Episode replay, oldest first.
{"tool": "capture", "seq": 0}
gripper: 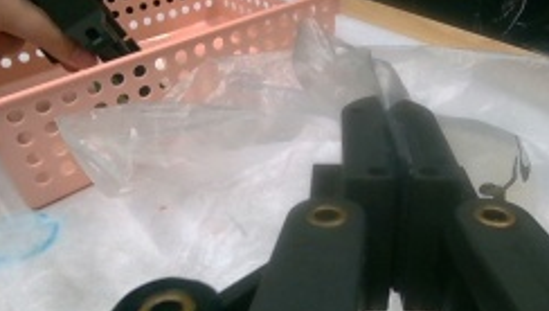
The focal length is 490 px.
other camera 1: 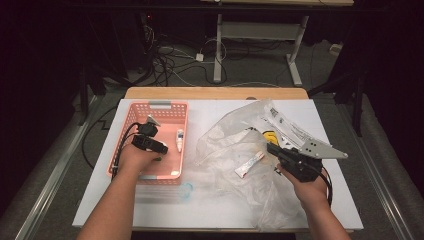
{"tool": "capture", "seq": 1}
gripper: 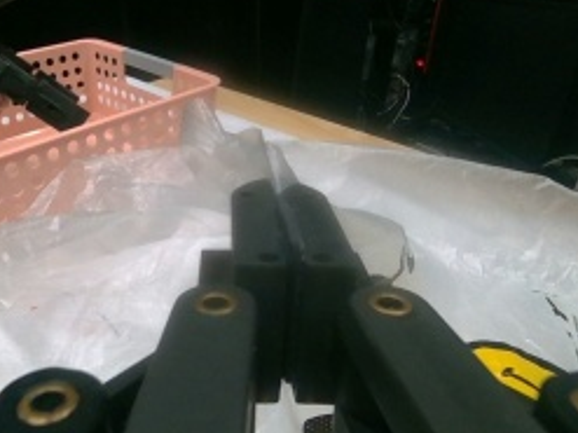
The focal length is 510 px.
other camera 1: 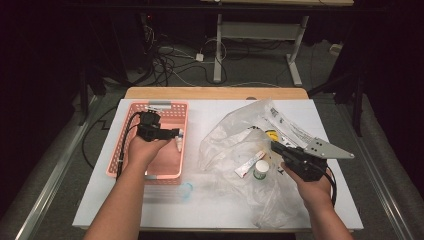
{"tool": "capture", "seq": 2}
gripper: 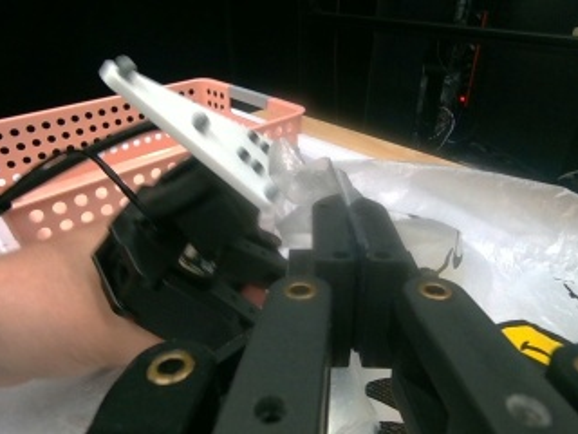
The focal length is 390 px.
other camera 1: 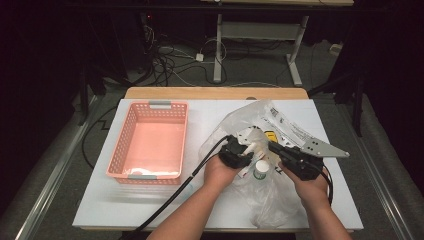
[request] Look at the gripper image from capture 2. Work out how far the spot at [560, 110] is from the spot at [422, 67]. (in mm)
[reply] 581 millimetres
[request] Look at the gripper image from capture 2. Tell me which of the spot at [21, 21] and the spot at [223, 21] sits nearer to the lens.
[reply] The spot at [21, 21]
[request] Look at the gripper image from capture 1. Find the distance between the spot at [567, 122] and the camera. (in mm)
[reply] 1611 millimetres
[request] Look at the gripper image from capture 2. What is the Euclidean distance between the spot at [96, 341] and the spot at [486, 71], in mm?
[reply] 1995 millimetres
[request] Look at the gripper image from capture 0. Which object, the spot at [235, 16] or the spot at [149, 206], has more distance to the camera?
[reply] The spot at [235, 16]
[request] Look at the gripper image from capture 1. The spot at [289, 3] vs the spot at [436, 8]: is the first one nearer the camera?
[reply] Yes
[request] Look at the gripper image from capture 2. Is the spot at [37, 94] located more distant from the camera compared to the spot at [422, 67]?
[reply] No
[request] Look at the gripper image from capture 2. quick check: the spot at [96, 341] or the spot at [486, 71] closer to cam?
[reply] The spot at [96, 341]
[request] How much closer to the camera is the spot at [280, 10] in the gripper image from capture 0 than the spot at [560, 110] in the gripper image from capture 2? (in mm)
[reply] 1087 millimetres
